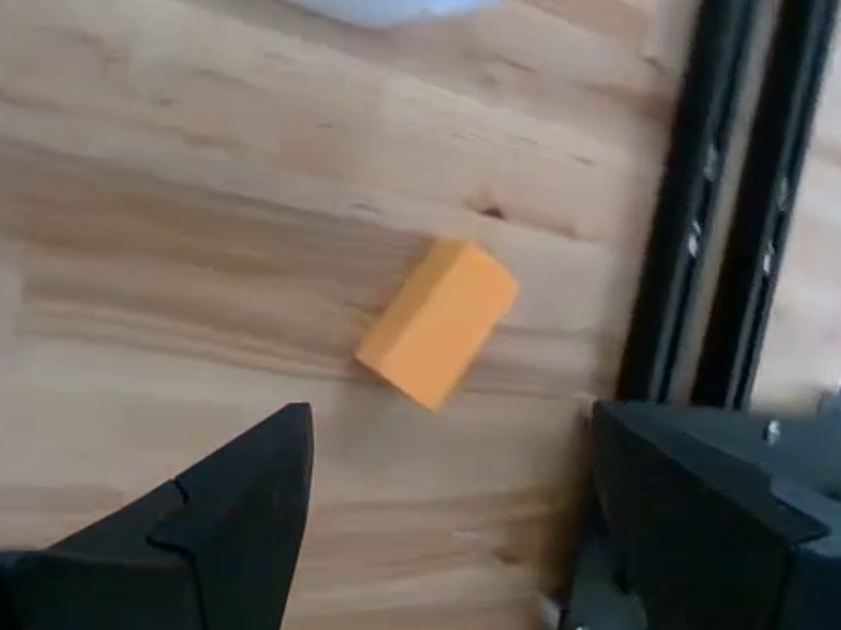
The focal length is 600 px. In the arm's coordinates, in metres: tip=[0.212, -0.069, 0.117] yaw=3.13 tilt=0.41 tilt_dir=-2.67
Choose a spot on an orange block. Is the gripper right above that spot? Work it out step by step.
Orange block: pixel (435, 322)
Where the gripper would land: (302, 313)
Offset right in the image ≈ 0.043 m
Offset up in the image ≈ -0.002 m
Image right, in the arm's axes = (cos(yaw), sin(yaw)) = (cos(3.13), sin(3.13)) = (-1.000, 0.012)
Image up, in the arm's axes = (-sin(yaw), cos(yaw)) = (-0.012, -1.000)
Move = offset right × image right + offset up × image up = 0.043 × (-1.000, 0.012) + (-0.002) × (-0.012, -1.000) = (-0.043, 0.003) m
New position = tip + move = (0.212, -0.069) + (-0.043, 0.003) = (0.169, -0.066) m
Length of the move = √((-0.043)² + 0.003²) = 0.043 m
Lined up (within 0.02 m)? 0.043 ≥ 0.02, so no
